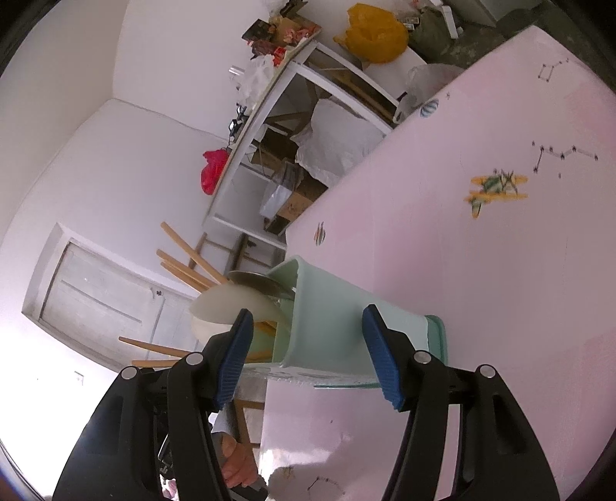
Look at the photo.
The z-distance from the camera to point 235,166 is 104.7 centimetres.
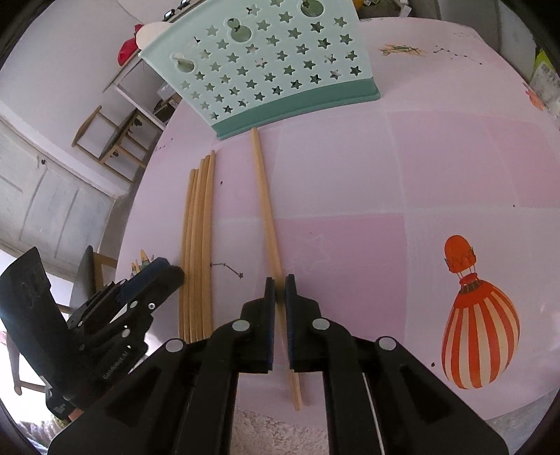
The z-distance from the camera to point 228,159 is 21.1 centimetres.
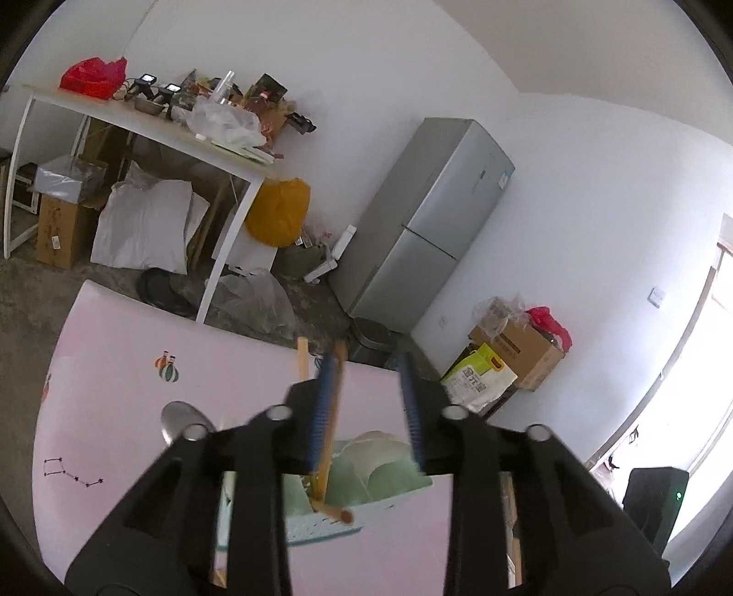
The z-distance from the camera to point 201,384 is 33.1 centimetres.
